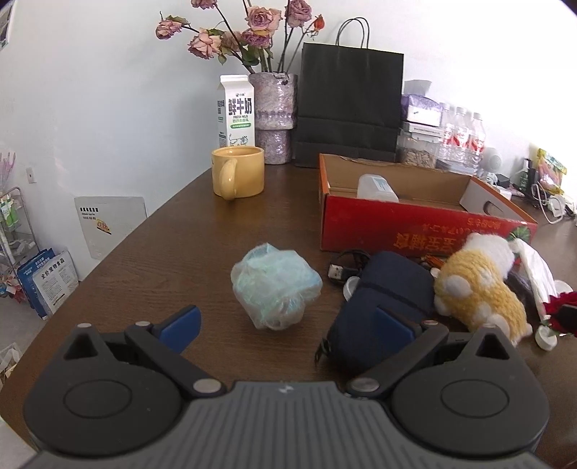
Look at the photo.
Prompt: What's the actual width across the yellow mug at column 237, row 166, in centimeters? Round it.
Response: Approximately 9cm.

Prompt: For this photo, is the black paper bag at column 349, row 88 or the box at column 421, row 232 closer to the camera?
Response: The box.

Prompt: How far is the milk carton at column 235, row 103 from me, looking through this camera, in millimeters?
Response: Approximately 550mm.

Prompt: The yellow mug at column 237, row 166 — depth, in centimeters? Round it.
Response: Approximately 43cm.

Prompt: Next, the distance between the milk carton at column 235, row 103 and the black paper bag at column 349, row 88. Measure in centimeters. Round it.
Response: Approximately 27cm.

